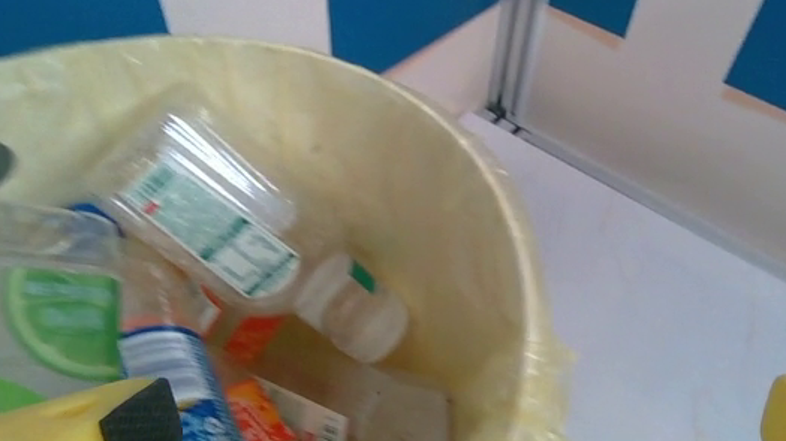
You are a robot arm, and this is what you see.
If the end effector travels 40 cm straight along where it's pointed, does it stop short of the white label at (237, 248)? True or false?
False

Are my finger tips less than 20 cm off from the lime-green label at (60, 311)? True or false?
True

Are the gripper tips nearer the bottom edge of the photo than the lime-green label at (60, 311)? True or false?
True

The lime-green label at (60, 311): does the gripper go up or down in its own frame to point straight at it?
down

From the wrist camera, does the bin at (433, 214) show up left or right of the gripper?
left

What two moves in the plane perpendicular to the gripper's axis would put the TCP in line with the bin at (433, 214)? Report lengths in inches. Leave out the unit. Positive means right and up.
-0.5, -1.8

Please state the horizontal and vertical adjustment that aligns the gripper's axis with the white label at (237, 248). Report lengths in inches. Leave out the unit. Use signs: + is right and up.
-3.9, -2.4

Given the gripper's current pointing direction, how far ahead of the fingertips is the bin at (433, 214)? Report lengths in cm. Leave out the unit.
14.8

